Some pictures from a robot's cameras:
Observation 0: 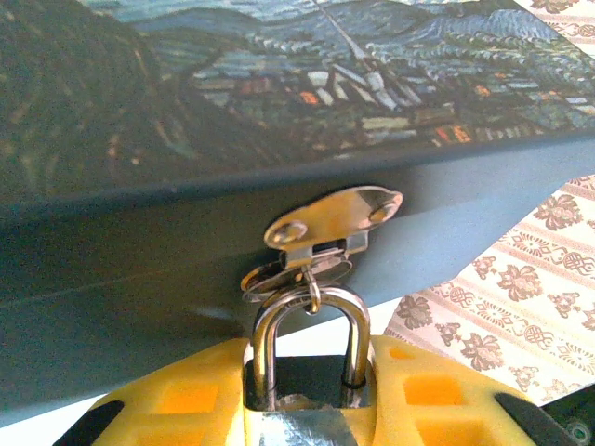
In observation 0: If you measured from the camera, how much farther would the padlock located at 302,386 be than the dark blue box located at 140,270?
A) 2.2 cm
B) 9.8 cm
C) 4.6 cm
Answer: A)
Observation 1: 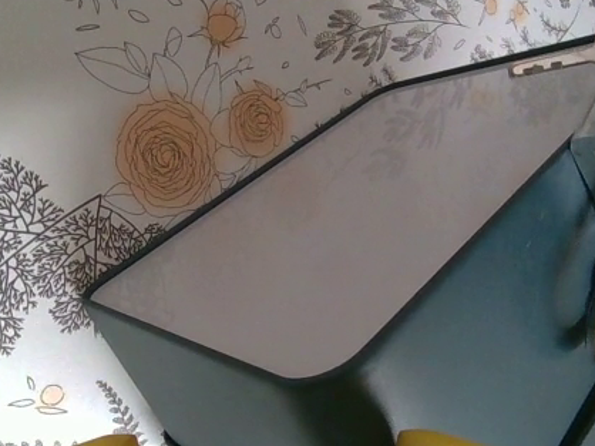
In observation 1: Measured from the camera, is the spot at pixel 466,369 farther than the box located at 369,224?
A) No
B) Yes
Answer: A)
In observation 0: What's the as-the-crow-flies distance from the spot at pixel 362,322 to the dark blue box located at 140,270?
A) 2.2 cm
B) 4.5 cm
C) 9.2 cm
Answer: B)
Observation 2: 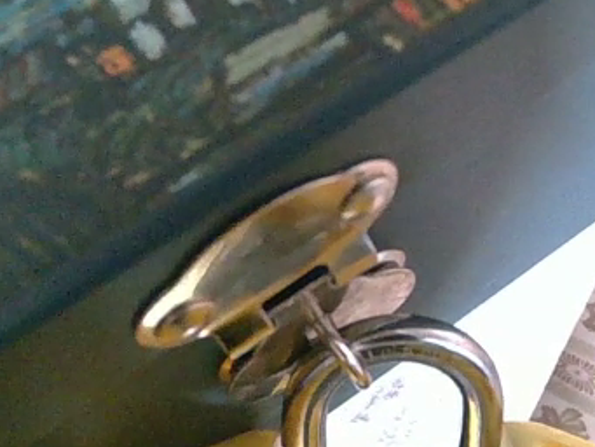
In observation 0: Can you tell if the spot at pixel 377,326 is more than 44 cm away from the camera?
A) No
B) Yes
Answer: B)
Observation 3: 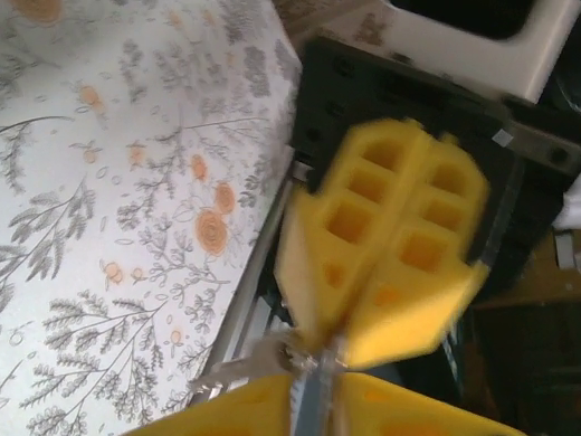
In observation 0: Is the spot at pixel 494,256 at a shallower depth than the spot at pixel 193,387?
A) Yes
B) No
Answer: B)
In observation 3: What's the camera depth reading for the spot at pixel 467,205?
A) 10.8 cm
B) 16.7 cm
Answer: A)
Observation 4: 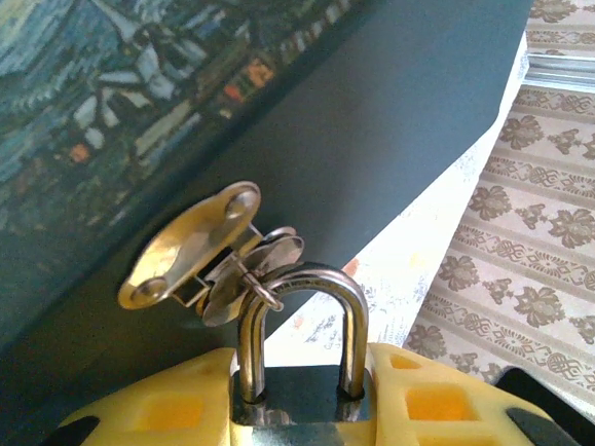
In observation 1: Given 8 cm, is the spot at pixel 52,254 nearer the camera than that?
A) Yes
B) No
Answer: B)
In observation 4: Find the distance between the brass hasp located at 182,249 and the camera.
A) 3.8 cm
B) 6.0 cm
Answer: B)
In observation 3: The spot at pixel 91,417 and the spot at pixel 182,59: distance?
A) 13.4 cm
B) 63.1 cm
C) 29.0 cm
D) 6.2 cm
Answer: C)
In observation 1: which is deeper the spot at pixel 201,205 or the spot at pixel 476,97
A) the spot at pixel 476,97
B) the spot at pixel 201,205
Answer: B)
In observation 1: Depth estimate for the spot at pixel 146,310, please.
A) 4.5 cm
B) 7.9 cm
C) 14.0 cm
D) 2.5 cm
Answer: C)
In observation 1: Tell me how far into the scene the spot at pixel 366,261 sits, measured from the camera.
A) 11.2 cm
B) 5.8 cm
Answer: A)
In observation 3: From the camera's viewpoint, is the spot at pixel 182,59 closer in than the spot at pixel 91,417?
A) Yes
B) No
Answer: B)
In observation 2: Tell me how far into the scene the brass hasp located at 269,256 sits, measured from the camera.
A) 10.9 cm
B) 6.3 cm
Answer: B)
